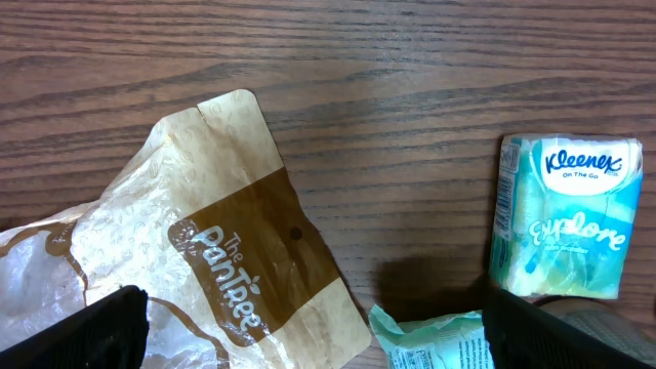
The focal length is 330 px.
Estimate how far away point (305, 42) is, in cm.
16.0
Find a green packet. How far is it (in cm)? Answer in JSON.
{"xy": [441, 342], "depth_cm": 15.5}
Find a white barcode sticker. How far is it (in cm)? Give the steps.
Pixel: (506, 177)
Edges: (502, 237), (507, 172)
Apparent span = √((507 - 502)² + (237 - 172)²) = 65 px
True span ≈ 3.2 cm
Depth = focal length · true span / apparent span = 330 · 3.2 / 65 = 16.2 cm
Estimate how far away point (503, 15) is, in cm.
15.3
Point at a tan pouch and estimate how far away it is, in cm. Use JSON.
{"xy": [195, 231], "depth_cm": 14.7}
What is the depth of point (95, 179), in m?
0.182
